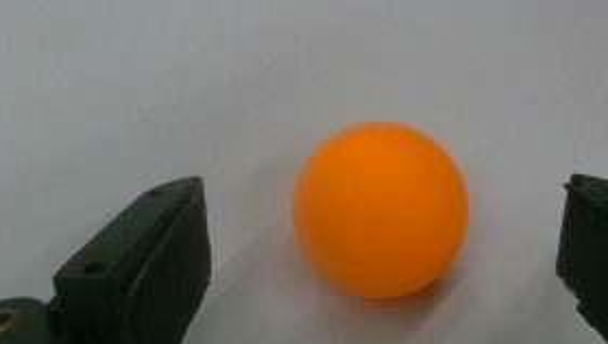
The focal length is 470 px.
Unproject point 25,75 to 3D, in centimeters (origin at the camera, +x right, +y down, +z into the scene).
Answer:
(-8.6, -3.0, 15.2)

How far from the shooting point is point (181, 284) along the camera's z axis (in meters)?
0.08

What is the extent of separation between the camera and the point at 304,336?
11.1 centimetres

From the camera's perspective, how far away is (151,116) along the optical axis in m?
0.15

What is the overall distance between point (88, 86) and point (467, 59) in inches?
5.06

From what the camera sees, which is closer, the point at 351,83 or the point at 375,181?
the point at 375,181

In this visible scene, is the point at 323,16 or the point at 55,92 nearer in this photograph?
the point at 55,92

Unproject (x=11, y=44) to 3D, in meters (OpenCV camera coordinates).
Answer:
(-0.094, -0.041, 0.160)

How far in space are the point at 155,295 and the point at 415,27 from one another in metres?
0.14

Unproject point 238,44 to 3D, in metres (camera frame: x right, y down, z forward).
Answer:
(-0.022, -0.044, 0.166)

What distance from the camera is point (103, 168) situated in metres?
0.13

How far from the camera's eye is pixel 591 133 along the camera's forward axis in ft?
0.50

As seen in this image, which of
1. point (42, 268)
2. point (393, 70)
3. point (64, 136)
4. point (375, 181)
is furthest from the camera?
point (393, 70)

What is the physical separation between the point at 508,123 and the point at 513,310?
0.07 meters

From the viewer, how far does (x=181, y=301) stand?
0.269 ft

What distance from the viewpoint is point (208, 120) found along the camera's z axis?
5.76 inches

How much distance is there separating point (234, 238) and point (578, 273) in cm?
8.0

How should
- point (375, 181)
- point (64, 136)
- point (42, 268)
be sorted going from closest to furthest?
point (375, 181), point (42, 268), point (64, 136)

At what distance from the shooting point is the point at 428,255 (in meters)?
0.10

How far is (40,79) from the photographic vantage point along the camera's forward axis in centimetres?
15.1

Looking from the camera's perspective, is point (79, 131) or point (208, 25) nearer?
point (79, 131)

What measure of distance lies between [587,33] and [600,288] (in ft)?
0.47

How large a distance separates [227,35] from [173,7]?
0.082ft
